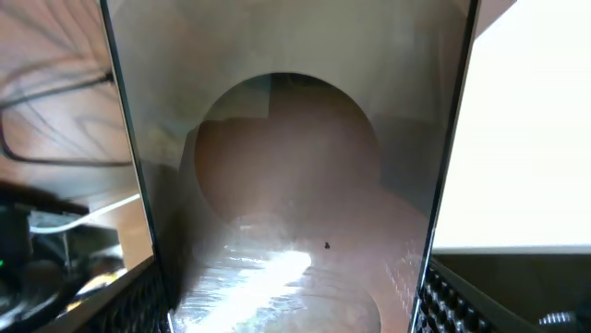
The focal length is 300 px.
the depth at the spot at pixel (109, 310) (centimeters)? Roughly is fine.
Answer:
About 7 cm.
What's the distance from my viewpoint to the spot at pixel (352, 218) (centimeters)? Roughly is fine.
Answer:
About 8 cm.
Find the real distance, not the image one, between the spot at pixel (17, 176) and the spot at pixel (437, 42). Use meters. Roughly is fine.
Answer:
About 0.52 m.
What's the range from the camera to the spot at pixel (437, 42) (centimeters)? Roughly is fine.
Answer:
About 7 cm.
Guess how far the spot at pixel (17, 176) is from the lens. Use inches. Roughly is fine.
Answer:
About 16 in.
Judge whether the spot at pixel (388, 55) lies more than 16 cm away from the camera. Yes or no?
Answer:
No.
